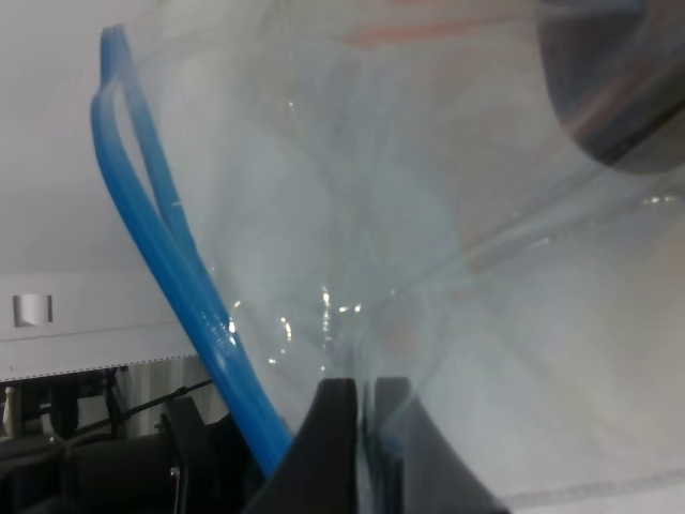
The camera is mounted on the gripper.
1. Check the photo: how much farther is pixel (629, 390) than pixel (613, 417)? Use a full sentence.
From the viewpoint, pixel (629, 390) is farther than pixel (613, 417) by approximately 143 mm.
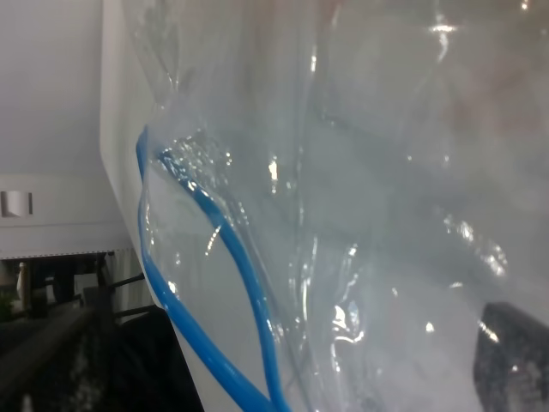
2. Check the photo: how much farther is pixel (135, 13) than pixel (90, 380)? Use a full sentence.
From the viewpoint, pixel (135, 13) is farther than pixel (90, 380) by approximately 397 mm.
